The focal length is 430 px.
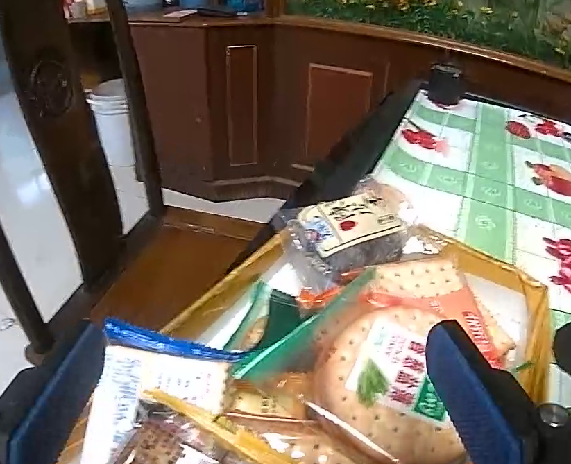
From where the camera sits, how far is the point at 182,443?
0.428 ft

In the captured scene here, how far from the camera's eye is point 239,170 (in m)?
1.66

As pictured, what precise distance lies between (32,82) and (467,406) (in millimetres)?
572

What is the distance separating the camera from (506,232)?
369 millimetres

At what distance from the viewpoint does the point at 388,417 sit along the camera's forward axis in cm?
14.4

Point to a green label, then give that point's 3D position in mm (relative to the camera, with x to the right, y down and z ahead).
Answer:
(380, 390), at (36, 60, 151)

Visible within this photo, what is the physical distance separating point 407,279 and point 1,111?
3279 mm

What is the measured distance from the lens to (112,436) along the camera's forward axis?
14.4cm

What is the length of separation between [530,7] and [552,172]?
963mm

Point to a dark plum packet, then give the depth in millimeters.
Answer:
[345,224], 250 millimeters

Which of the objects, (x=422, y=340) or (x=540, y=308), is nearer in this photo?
(x=422, y=340)

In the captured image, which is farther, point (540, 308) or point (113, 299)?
point (113, 299)

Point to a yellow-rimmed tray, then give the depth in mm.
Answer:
(540,307), 245 mm

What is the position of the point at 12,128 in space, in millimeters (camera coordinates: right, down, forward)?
(-1754, -651, 2289)

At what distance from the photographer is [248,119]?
1.53m

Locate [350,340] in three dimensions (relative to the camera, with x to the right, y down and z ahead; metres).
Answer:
(0.026, 0.043, 0.166)

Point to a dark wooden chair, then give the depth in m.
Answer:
[47, 85], 0.481 m

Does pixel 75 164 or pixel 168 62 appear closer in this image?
pixel 75 164

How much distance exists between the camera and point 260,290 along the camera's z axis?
0.27 metres

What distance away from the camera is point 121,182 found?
179.5 cm

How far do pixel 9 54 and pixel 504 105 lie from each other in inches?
29.99
